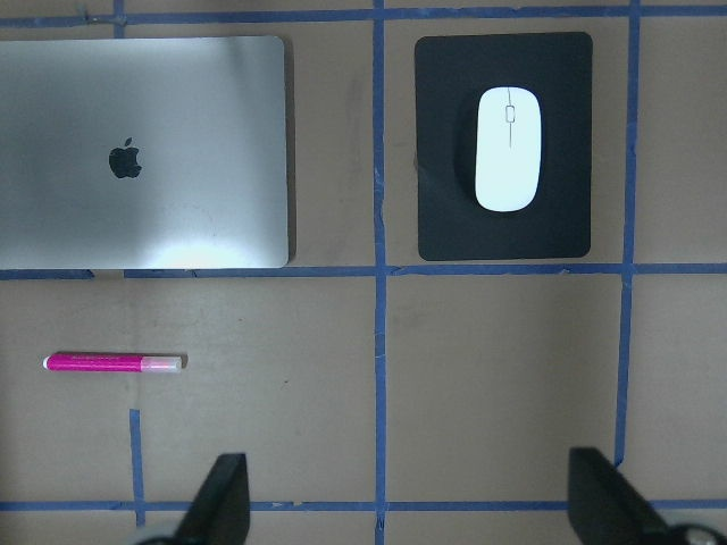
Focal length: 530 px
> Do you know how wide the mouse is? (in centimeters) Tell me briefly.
Around 5.8 cm, I'd say.
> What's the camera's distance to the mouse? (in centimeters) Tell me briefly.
Depth: 47.9 cm.
